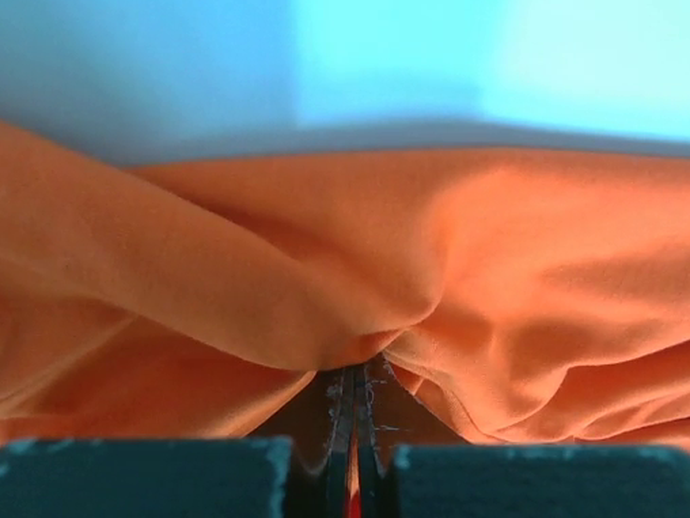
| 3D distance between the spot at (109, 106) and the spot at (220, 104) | 0.019 meters |
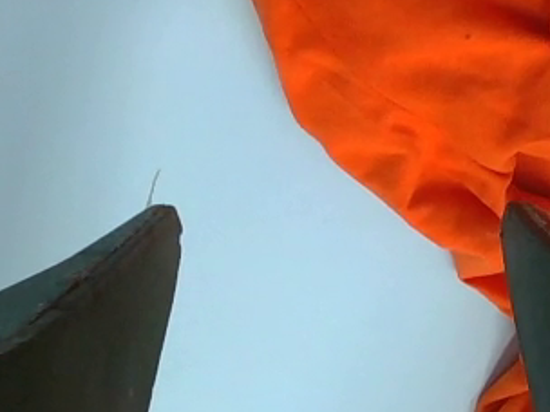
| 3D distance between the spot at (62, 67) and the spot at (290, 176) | 0.084 meters |
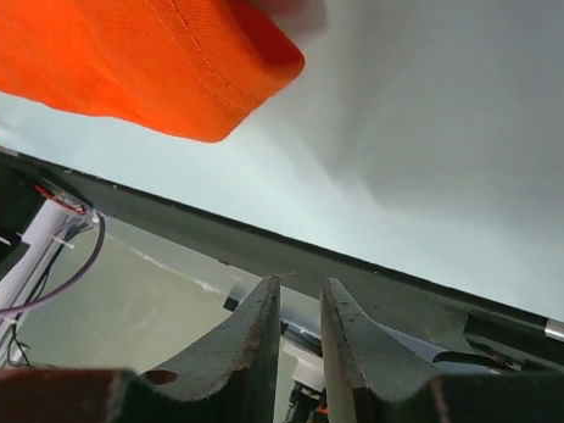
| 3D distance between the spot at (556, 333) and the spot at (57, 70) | 0.215 meters |
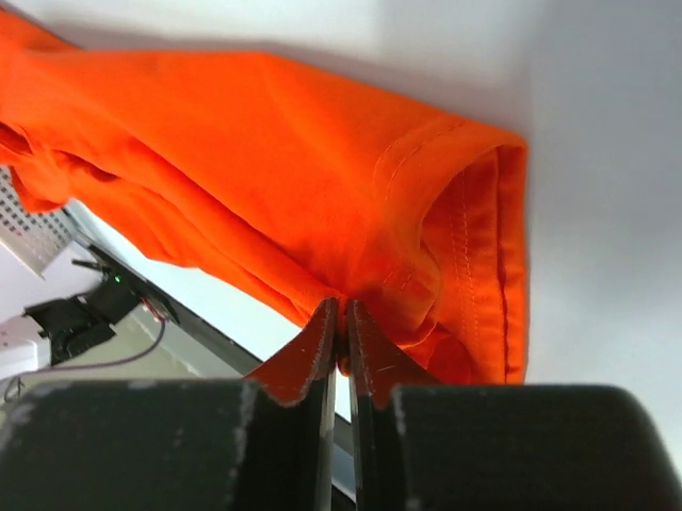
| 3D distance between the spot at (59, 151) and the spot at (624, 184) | 0.404 meters |
